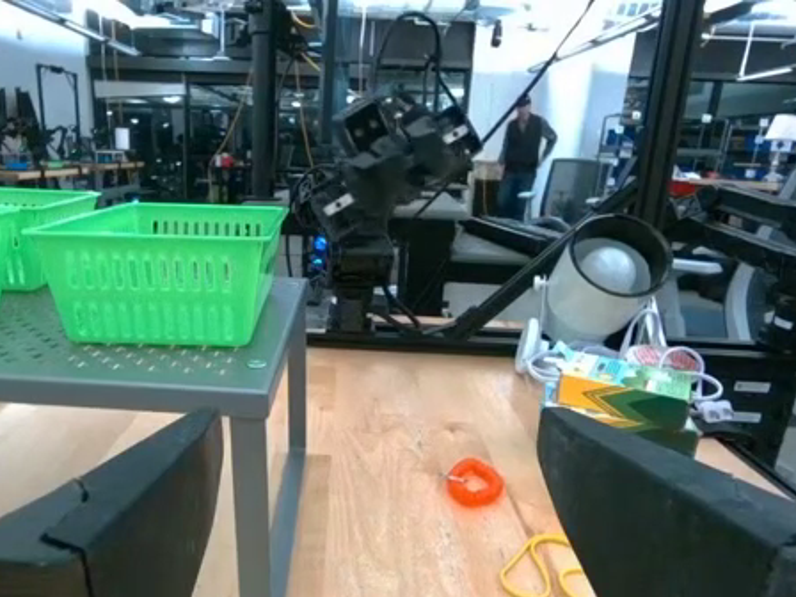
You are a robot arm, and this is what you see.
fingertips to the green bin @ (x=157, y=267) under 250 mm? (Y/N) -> Y
